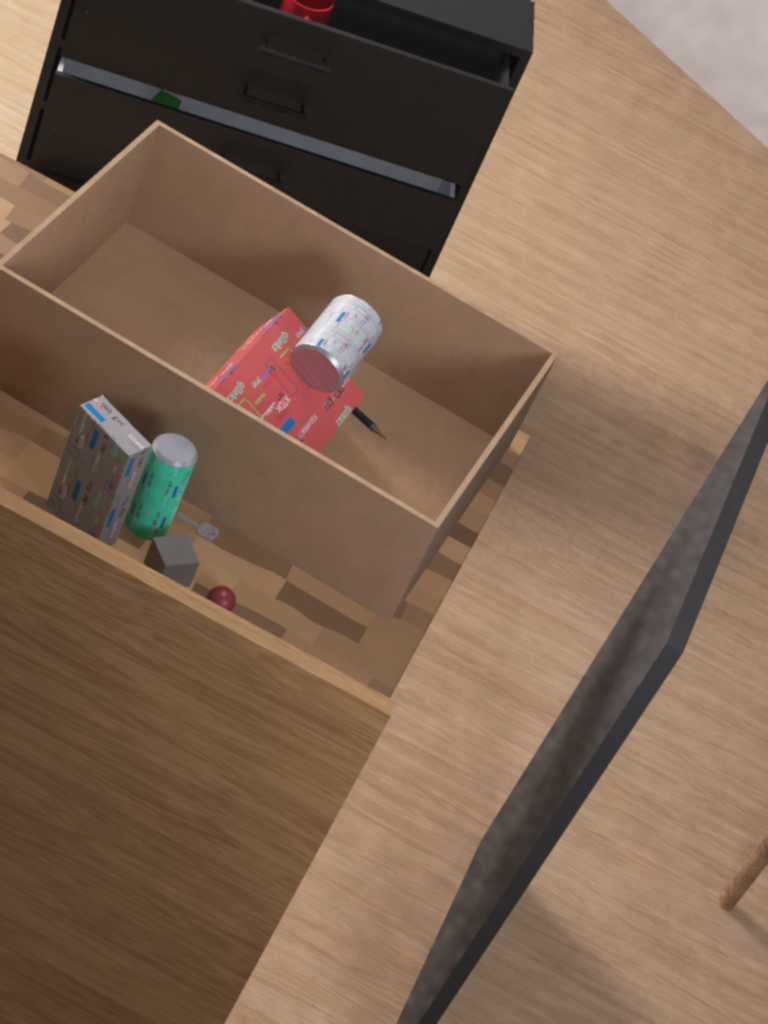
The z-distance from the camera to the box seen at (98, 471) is 2.56 m.
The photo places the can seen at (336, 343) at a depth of 2.75 m.
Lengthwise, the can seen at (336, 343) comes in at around 0.13 m.
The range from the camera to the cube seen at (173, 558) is 2.60 m.
